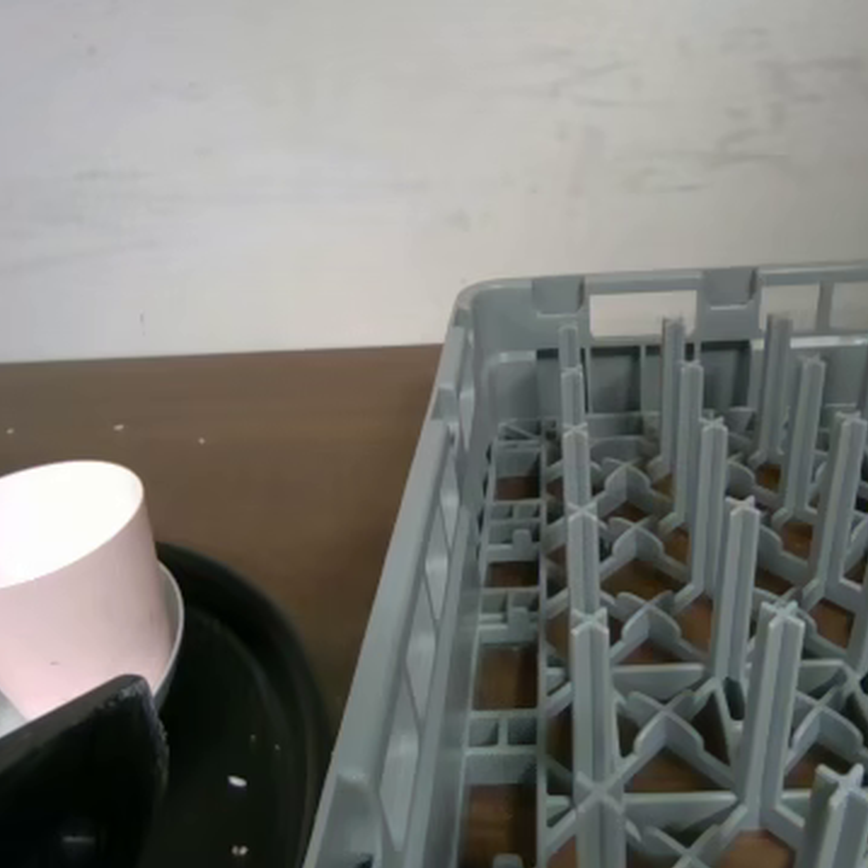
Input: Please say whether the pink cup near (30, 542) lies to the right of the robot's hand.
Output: No.
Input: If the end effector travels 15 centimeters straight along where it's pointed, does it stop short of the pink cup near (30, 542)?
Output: Yes.
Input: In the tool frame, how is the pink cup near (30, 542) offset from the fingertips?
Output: Left: 20.3 centimeters, down: 10.0 centimeters and forward: 19.5 centimeters.
